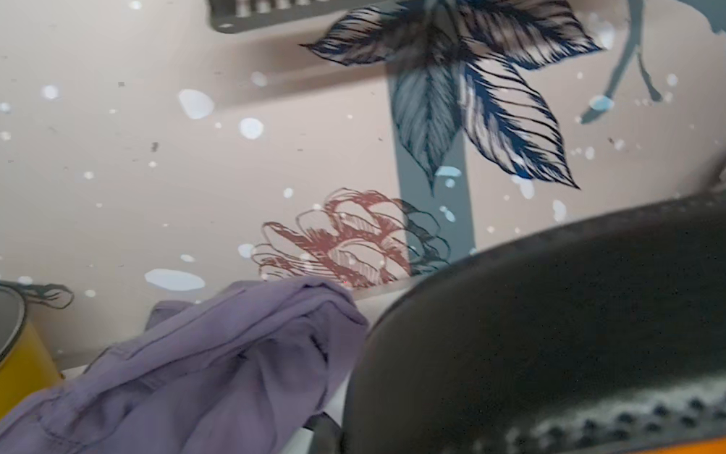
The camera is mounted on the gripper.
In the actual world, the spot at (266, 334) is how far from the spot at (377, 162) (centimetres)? around 22.6 centimetres
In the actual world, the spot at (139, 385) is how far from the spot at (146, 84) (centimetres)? around 26.3 centimetres
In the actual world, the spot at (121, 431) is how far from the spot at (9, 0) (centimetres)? around 35.6 centimetres
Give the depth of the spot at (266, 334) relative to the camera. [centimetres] around 42.6 centimetres
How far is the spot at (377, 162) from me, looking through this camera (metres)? around 0.558 metres
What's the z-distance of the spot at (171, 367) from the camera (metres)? around 0.386 metres
